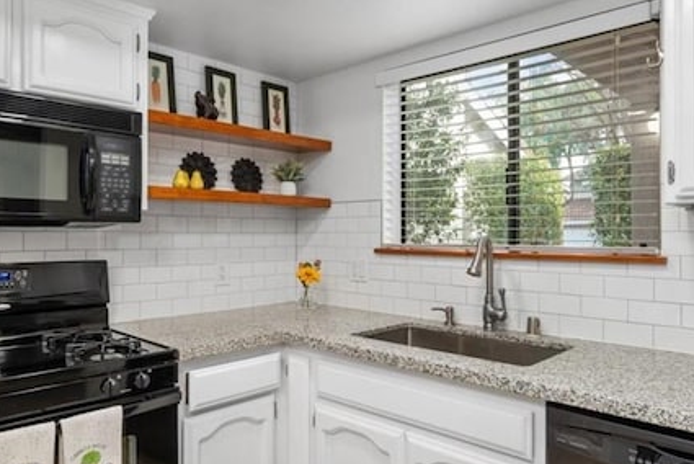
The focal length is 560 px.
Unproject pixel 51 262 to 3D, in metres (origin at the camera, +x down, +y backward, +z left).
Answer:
(0.11, -2.10, 1.13)

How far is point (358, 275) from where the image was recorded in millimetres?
2800

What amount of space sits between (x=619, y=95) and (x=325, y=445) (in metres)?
1.64

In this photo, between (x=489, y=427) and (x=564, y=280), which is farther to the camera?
(x=564, y=280)

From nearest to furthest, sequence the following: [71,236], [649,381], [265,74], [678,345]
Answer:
1. [649,381]
2. [678,345]
3. [71,236]
4. [265,74]

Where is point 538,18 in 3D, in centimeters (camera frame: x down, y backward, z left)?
(-83, -218, -74)

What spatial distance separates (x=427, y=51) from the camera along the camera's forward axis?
2.55 meters

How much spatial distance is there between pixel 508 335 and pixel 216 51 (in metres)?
1.79

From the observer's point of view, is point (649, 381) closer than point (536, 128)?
Yes

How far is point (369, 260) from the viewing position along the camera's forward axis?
2.76 m

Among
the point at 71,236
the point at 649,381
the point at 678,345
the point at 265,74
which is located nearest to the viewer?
the point at 649,381

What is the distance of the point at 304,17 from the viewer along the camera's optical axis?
2188 millimetres

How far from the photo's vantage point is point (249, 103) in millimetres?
2861

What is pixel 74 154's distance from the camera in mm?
1887

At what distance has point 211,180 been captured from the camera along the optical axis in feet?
8.49

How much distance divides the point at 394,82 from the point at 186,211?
3.79ft

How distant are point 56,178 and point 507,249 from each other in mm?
1717

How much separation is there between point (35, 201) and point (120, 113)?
440 millimetres

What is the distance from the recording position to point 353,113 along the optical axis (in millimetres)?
2848

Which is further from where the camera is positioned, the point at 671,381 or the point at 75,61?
the point at 75,61

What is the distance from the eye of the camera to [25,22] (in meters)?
1.81

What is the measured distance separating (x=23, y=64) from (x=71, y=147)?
0.98 feet

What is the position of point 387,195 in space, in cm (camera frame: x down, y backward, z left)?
(-18, -273, -20)
